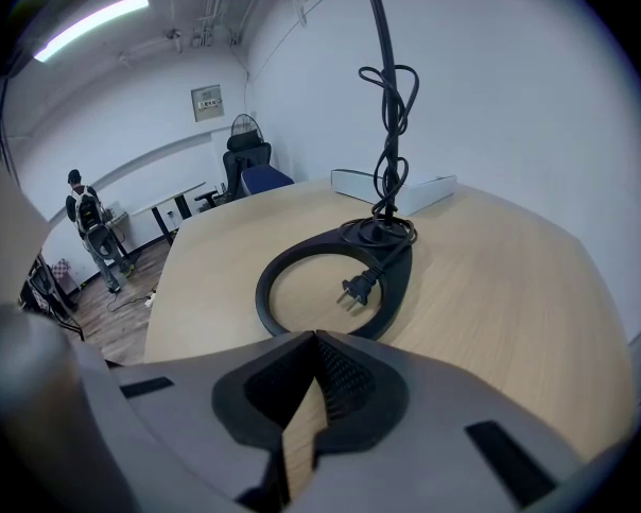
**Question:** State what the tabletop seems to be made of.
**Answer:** It seems to be made of wood or a wood-look laminate.

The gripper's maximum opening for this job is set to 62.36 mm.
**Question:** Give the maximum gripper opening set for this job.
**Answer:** The maximum gripper opening is set to 62.36 mm.

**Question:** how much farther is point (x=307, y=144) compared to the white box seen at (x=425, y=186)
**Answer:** Approx. 1.050 m.

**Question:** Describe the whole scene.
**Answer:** A gripper reaches toward a light wood table holding a black ring-shaped base with a pole and a cord wrapped around it. Behind the table are a black office chair and white walls. A person wearing a cap stands on the left side of the room.

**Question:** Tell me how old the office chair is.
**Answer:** Can't tell from the photo.

